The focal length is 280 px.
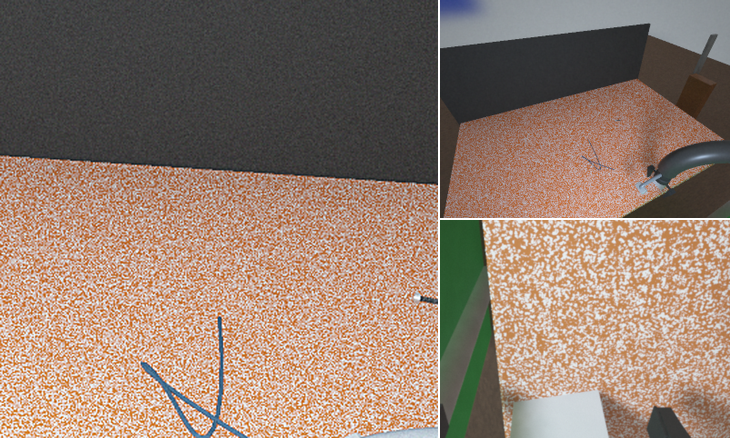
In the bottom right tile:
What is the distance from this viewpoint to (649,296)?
140 mm

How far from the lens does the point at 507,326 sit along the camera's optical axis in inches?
5.51

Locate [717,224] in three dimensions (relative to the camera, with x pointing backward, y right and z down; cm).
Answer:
(-12.4, 5.5, -4.4)

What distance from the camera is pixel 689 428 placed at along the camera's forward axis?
206mm

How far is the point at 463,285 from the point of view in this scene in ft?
2.492

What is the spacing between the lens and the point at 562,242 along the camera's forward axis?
0.119 meters

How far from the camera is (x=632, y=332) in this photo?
152mm

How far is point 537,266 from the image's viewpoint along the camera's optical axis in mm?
124

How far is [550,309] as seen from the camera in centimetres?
13.7

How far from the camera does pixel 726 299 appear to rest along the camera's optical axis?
0.482 feet

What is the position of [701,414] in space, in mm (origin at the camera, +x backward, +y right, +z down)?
(-199, 76, 56)
